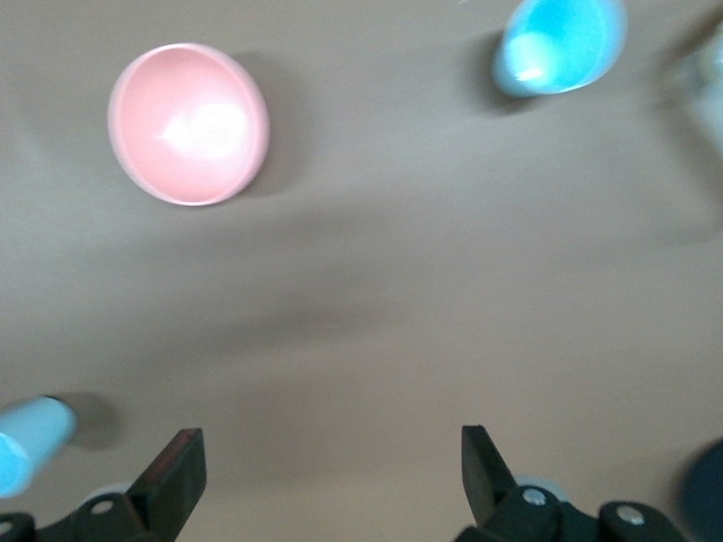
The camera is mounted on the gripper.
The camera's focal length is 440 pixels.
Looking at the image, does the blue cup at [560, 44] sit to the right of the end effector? yes
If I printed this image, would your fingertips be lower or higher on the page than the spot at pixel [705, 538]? higher
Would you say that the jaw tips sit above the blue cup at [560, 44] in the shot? no
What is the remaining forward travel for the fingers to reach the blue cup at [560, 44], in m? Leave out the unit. 0.234
